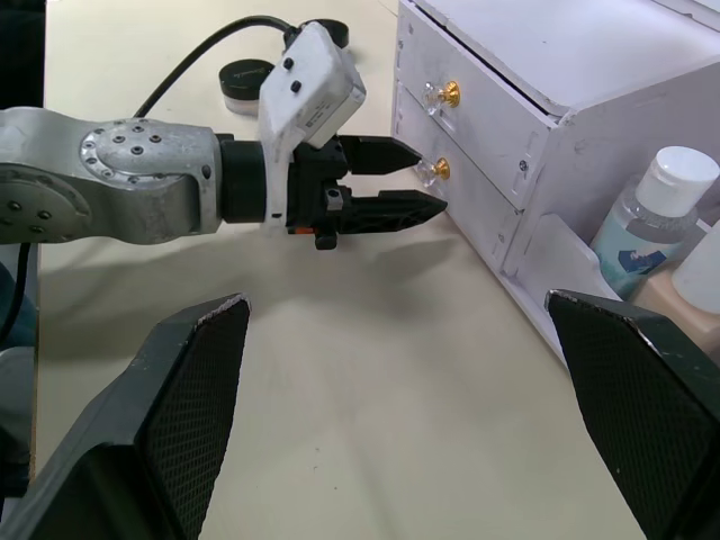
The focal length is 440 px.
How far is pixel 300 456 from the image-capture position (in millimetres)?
209

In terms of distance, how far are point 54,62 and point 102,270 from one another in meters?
0.317

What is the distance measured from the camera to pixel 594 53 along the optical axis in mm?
215

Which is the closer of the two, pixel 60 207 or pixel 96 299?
pixel 60 207

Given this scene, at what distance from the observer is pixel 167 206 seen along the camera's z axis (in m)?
0.218

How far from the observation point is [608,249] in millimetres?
203

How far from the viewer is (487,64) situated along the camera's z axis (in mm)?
220

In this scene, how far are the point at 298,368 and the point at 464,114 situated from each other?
16.5cm

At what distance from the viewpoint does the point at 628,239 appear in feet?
0.634

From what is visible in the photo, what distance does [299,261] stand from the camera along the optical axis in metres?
0.283

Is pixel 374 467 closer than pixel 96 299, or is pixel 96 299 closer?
pixel 374 467

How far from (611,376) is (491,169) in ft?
0.554

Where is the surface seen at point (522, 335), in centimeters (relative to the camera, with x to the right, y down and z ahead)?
(9.2, 3.9, 25.3)

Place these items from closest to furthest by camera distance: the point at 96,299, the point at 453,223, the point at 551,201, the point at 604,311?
the point at 604,311, the point at 551,201, the point at 96,299, the point at 453,223

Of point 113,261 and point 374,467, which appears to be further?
point 113,261

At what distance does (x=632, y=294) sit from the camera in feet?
0.675

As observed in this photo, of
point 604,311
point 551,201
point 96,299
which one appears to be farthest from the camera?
point 96,299

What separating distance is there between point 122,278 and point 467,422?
0.727 ft

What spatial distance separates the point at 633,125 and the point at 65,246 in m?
0.338

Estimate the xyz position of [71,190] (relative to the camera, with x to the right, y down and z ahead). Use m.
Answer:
(-0.135, -0.036, 0.202)

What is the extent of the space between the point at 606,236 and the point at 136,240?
0.759 feet

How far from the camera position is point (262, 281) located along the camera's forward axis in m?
0.273

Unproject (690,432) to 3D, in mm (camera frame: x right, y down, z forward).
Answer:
(46, 23, 61)
